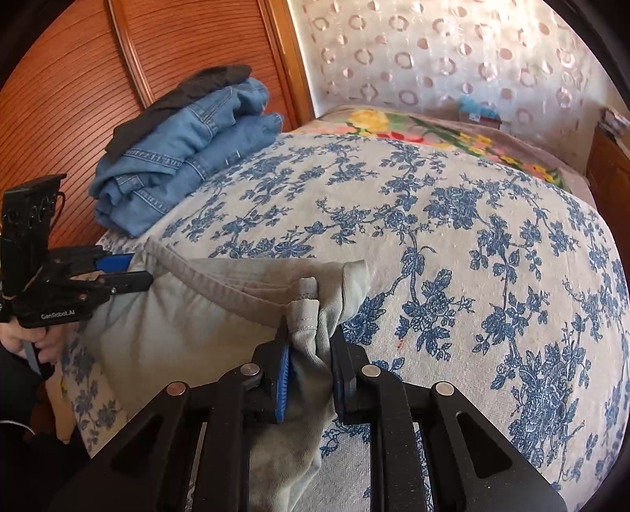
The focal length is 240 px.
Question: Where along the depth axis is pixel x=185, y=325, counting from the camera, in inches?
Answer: 6.0in

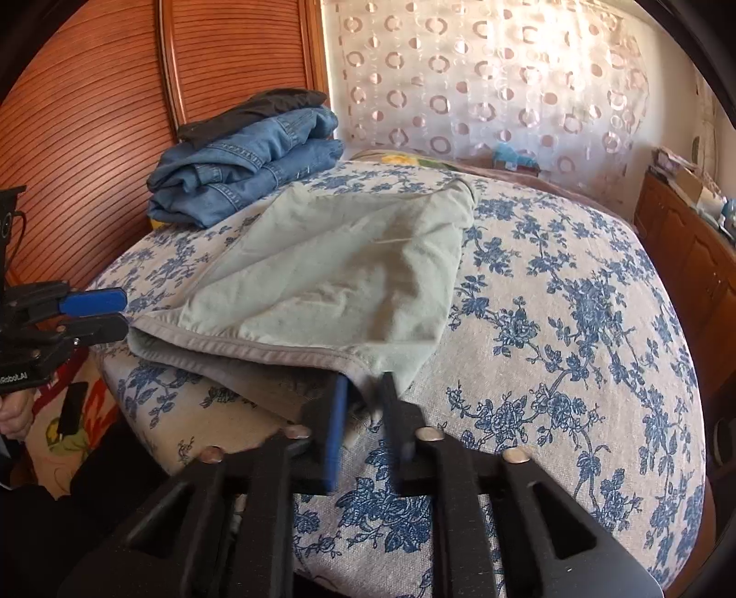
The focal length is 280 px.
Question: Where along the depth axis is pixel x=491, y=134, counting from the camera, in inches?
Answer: 60.7in

